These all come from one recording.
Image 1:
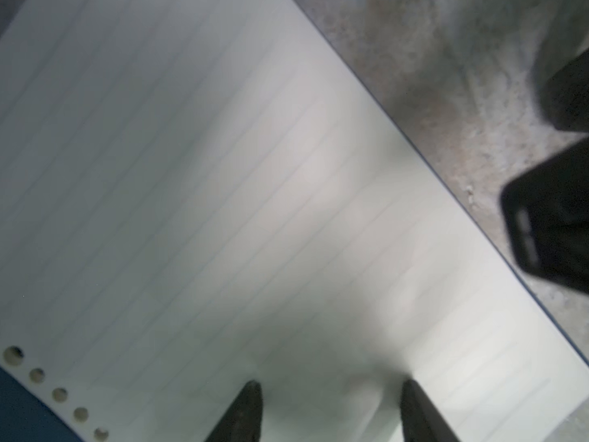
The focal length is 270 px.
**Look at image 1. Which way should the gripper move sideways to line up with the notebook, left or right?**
left

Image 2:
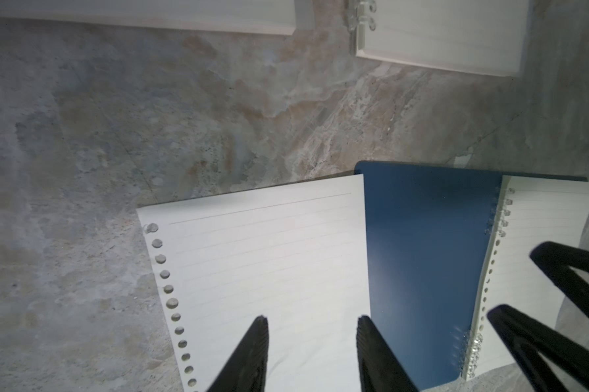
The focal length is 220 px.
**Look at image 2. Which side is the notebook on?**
right

